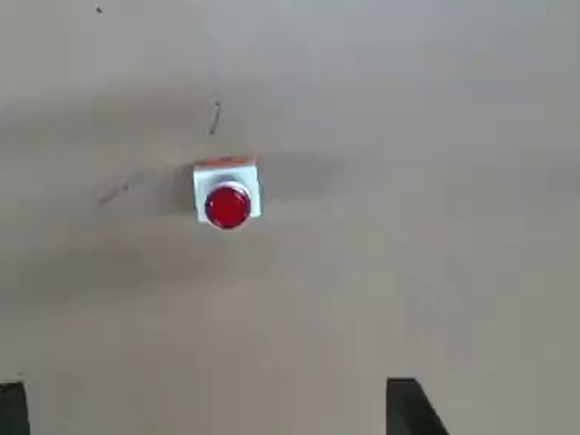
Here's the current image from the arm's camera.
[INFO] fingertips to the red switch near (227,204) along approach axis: 0.175 m
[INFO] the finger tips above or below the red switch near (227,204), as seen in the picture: below
